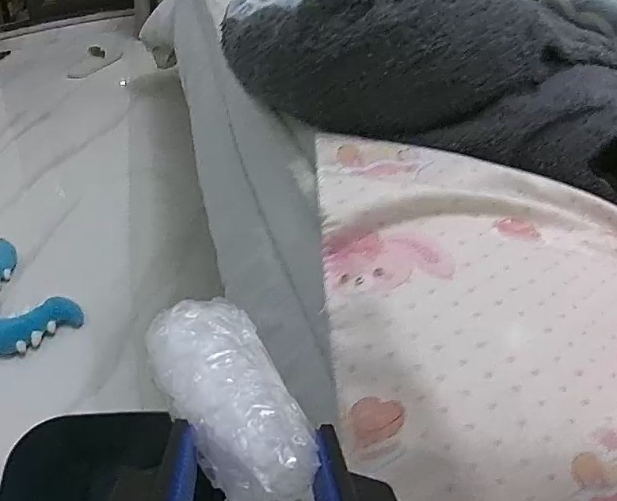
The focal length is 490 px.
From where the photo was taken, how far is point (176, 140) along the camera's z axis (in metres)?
1.145

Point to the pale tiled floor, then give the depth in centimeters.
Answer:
(67, 169), 103.8 centimeters

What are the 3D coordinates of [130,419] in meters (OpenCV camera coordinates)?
(-0.132, 0.125, 0.331)

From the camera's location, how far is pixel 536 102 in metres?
0.290

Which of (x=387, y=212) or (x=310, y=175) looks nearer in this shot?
(x=387, y=212)

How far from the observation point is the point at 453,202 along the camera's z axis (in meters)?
0.267

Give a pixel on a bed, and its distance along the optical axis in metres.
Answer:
[248,123], 0.429 metres

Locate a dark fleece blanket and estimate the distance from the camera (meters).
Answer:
(455, 58), 0.277 meters

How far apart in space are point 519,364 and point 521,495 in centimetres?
5.9

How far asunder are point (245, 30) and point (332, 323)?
0.236 metres

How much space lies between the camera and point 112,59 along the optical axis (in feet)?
5.037

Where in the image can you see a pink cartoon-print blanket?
(533, 360)

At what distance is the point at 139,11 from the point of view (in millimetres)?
1666

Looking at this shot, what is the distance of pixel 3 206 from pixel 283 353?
36.09 inches

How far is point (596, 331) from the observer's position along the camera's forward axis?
0.211 meters

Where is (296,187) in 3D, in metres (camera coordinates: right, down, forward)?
(-0.007, -0.042, 0.321)

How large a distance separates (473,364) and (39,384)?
0.654 m

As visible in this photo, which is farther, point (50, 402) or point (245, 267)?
point (50, 402)

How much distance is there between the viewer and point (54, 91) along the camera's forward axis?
4.494ft

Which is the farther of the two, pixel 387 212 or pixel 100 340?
pixel 100 340

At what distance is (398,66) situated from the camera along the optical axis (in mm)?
281
